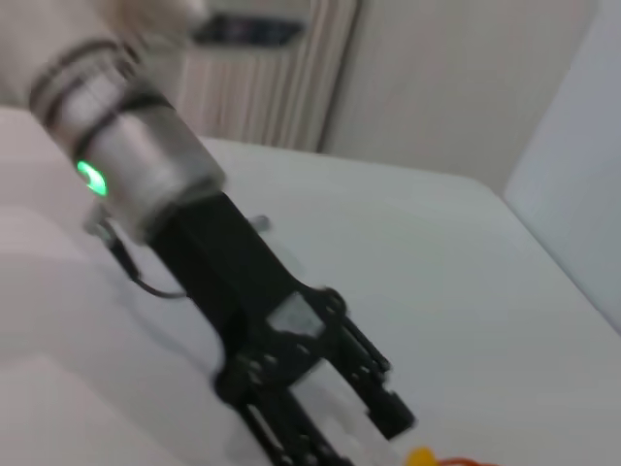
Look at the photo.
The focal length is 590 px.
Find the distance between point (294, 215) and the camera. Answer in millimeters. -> 532 millimeters
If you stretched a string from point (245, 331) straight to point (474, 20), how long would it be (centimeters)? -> 115.0 centimeters
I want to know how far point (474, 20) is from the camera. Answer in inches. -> 48.7 inches
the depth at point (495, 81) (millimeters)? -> 1137 millimeters
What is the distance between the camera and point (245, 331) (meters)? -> 0.260 meters
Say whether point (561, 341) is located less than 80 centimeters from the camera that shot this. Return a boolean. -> true
